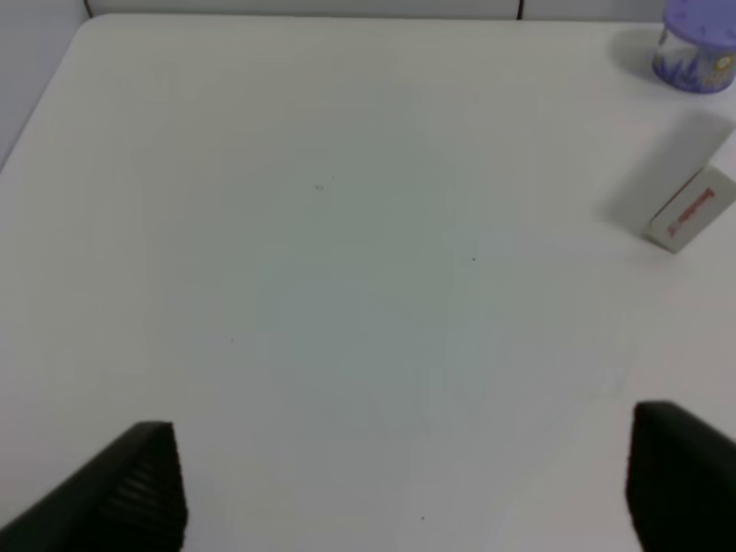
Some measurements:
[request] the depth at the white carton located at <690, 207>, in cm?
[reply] 44.7
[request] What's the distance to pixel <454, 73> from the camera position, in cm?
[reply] 60.2
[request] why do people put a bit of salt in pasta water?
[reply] it seasons the pasta while it cooks.
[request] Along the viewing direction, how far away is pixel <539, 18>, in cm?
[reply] 64.8
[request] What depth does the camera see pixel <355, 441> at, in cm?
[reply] 38.5
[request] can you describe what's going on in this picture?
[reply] it's a view looking down at a mostly empty pale surface, with dark gripper fingers poking in at the two bottom corners. over on the right there's a white box with red lettering, and a container with a purple top sits in the upper right corner.
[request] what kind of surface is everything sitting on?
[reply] a plain, whitish tabletop
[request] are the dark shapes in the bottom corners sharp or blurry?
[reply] pretty blurry
